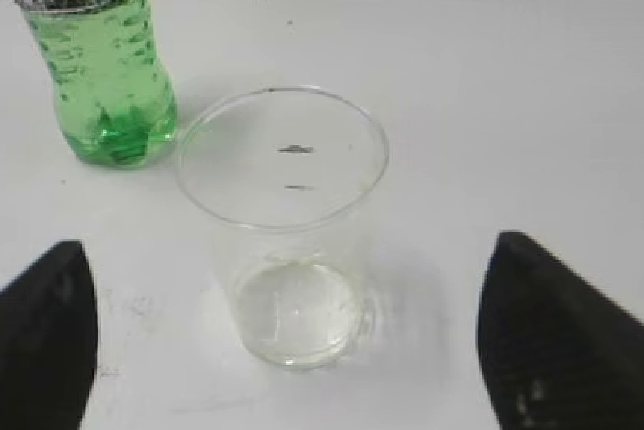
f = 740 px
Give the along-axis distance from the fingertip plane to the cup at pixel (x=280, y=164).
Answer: About 0.169 m along the axis.
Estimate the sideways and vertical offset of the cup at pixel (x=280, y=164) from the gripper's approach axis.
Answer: Move 0.001 m left and 0.057 m down.
